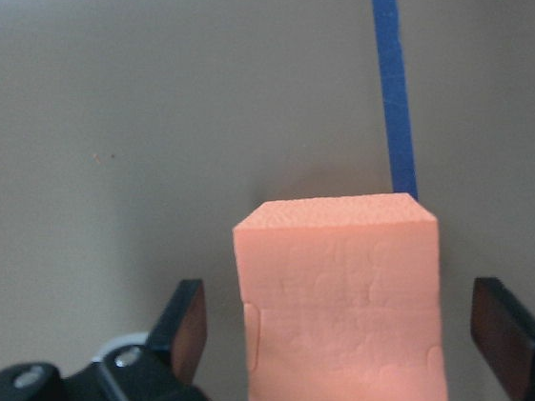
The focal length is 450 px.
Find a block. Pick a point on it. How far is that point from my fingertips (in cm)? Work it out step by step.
Where the fingertips would meet: pixel (337, 291), depth: about 15.9 cm
Block: pixel (339, 272), depth: about 13.1 cm
Ahead = object depth - fingertip depth = 13.1 - 15.9 = -2.8 cm
Right of the fingertips: about -0.2 cm
Down from the fingertips: about -1.2 cm
Distance = sqrt(ahead^2 + right^2 + down^2) = sqrt((-2.8)^2 + (-0.2)^2 + (-1.2)^2) = 3.1 cm
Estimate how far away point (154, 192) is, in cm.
19.3
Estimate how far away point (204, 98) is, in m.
0.187
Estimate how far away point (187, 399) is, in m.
0.080
